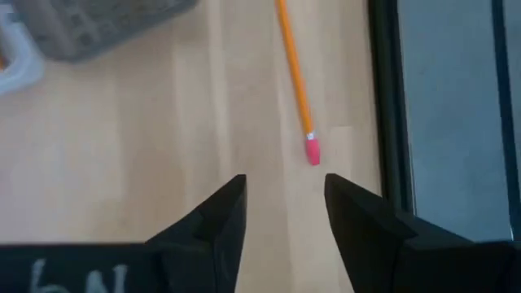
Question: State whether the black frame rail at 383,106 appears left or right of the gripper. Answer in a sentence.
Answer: Relative to my fingers, the black frame rail at 383,106 is on my right.

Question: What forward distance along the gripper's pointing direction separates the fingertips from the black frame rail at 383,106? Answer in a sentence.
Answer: In the pointing direction, the distance still to close between the jaws and the black frame rail at 383,106 is 0.158 meters.

